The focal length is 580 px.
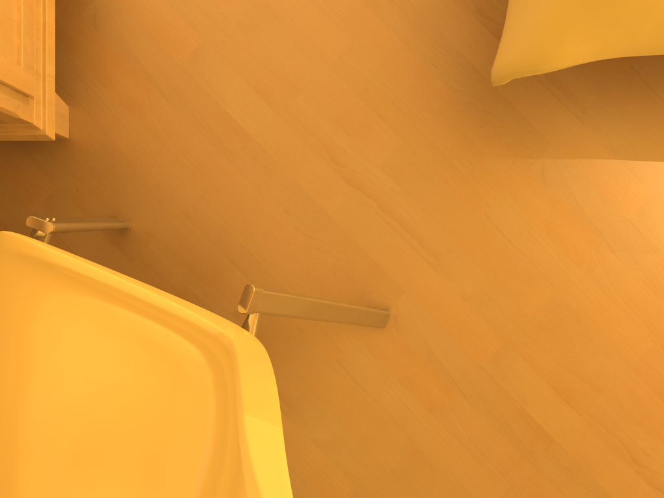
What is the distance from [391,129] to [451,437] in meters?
0.59

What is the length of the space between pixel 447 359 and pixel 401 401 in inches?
4.6

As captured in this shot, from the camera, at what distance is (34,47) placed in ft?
3.07

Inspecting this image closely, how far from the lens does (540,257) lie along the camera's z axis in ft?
3.54

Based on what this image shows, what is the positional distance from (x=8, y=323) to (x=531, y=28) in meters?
0.72

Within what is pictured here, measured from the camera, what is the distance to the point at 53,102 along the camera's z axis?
0.97 m

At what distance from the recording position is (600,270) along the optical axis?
1.08m

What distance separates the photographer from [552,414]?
1.08m

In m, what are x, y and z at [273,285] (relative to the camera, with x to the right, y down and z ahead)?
(-0.11, 0.07, 1.08)

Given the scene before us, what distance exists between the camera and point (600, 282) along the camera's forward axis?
1078 millimetres

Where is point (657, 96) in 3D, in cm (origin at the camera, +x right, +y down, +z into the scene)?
(61, -28, 108)

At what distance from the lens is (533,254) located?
42.5 inches

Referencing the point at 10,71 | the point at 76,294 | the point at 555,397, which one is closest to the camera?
the point at 76,294

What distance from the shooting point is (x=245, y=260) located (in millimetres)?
1079

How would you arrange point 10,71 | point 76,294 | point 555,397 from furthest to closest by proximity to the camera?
point 555,397
point 10,71
point 76,294

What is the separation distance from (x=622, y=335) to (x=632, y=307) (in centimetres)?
6

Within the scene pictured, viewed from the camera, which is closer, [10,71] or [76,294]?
[76,294]

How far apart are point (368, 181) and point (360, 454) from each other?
0.51 meters

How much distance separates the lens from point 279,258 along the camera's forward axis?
108 centimetres

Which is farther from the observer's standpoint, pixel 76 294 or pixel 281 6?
pixel 281 6

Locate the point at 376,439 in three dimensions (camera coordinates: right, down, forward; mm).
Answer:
(83, 357, 1078)

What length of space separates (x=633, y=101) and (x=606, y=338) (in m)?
0.45
